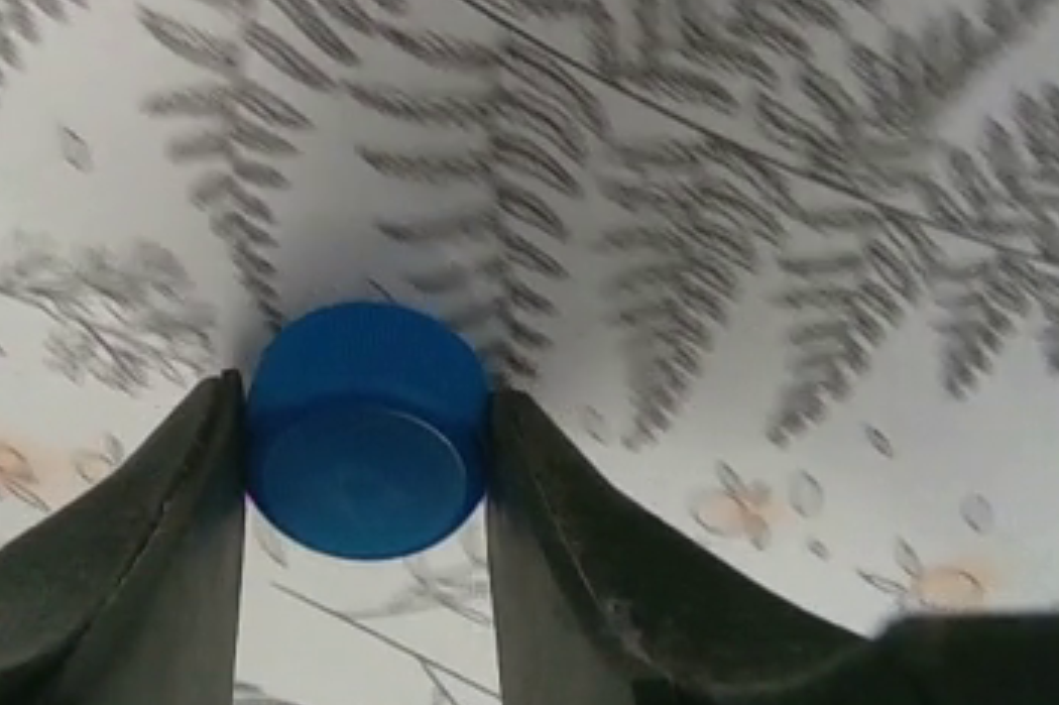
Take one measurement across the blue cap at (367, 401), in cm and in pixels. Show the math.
True size ≈ 3.2 cm
Endpoints: (367, 304), (367, 558)
Apparent size = 558 - 304 = 254 px
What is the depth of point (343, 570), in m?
0.17
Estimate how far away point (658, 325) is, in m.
0.14
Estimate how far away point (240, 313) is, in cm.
14.8
